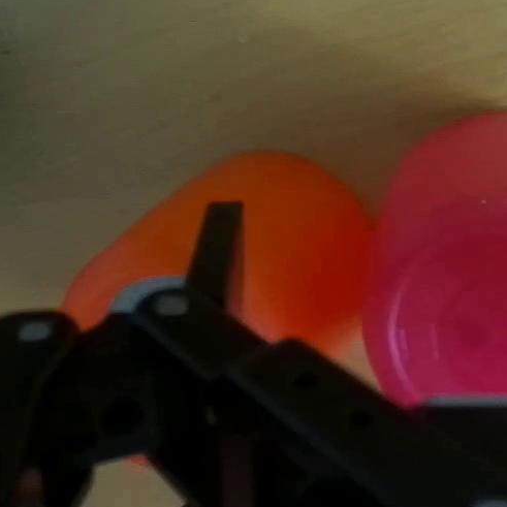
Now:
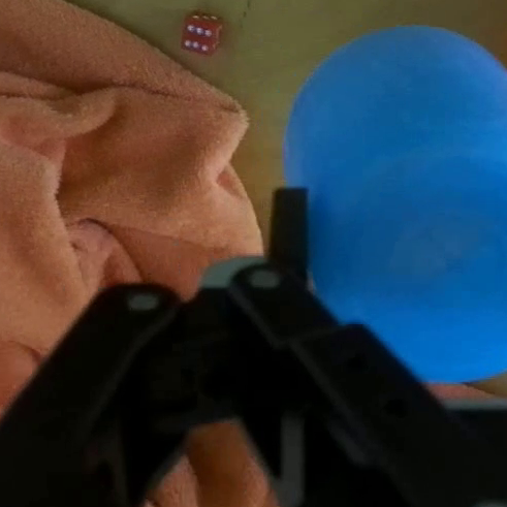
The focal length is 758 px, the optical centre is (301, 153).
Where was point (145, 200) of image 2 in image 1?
out of view
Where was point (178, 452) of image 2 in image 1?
on the gripper
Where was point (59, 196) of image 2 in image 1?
out of view
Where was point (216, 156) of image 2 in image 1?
out of view
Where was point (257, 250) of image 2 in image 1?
out of view
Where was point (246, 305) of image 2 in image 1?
on the gripper
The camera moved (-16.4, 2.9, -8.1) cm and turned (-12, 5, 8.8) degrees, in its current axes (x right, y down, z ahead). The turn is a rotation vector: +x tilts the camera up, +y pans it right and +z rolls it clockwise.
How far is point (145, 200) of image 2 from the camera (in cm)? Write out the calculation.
Same point in image 1: out of view, so can't triangulate
Depth by eye ≈ 33.6 cm
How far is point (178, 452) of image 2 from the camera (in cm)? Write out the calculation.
Same point in image 1: it moves with the camera, so can't triangulate
Depth by eye ≈ 11.9 cm
